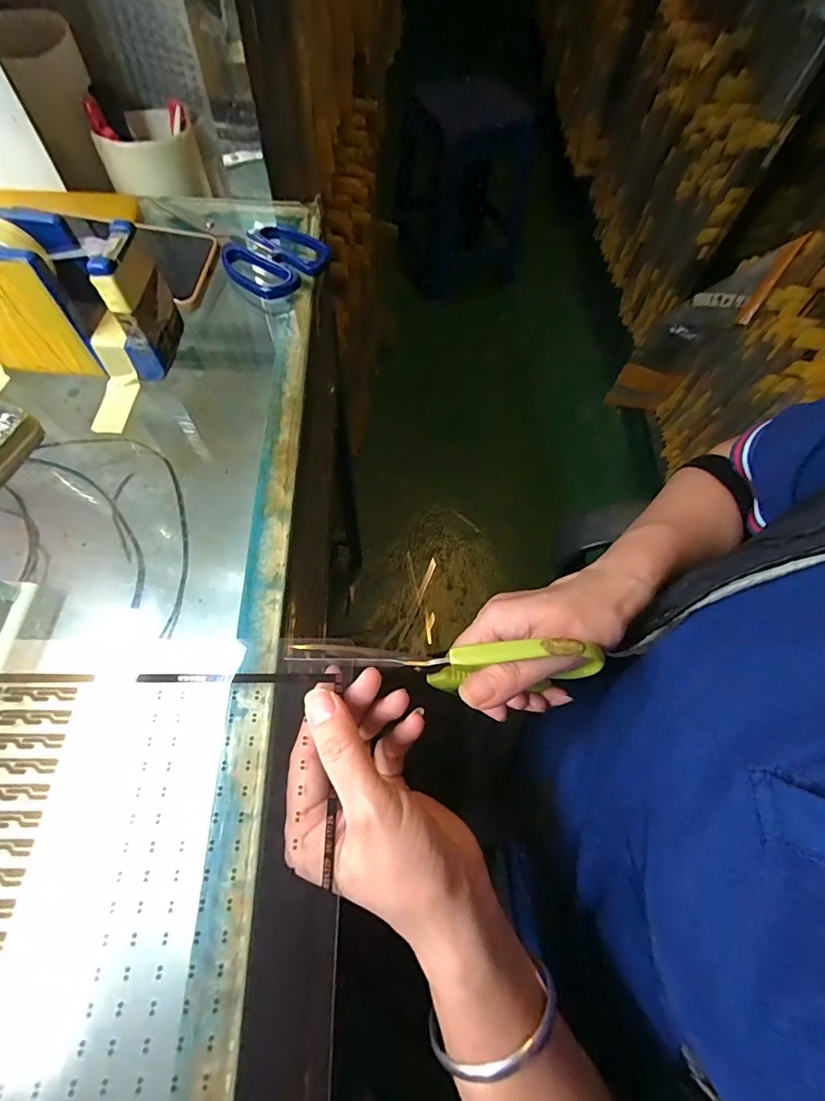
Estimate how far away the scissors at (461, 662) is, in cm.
24.1
